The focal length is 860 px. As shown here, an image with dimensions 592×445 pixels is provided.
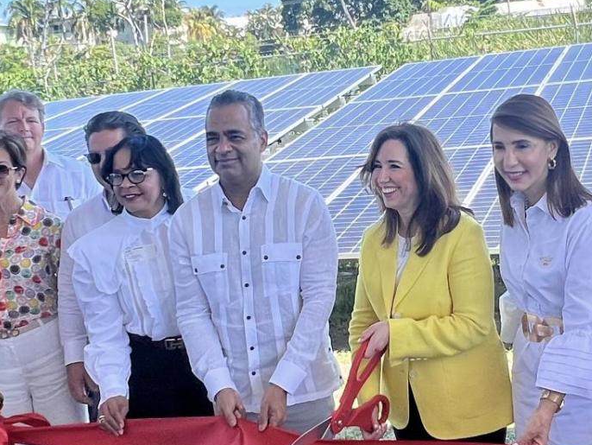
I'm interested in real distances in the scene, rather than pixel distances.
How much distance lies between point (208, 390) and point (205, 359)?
0.34 feet

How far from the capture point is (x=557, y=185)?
8.44ft

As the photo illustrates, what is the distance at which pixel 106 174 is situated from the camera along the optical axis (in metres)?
2.99

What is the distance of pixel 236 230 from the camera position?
2.85 metres

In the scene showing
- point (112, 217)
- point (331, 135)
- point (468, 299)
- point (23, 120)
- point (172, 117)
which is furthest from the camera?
point (172, 117)

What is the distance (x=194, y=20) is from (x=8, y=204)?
120ft

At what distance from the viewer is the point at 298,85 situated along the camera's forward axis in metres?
11.3

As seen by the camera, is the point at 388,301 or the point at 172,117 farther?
the point at 172,117

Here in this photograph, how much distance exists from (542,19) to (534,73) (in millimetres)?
9416

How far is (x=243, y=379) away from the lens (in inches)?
114

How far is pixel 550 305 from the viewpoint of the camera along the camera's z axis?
2.61 meters

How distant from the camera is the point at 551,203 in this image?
257 centimetres

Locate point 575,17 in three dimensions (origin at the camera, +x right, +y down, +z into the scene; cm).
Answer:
(517, -378, 1651)

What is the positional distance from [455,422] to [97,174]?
5.22 ft

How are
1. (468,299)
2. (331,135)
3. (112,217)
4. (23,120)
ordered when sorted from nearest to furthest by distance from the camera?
(468,299) < (112,217) < (23,120) < (331,135)

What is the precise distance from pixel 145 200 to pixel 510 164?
1.26 m

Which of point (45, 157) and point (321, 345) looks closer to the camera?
point (321, 345)

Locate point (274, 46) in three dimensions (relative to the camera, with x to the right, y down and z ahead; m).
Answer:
(-0.56, -4.54, 22.56)

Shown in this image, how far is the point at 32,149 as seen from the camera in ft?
14.5

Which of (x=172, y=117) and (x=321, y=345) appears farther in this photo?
(x=172, y=117)

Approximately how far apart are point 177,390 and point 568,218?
148 centimetres

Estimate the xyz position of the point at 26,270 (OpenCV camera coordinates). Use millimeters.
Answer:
(-1044, 183, 3265)

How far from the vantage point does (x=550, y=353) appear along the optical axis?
2495 mm
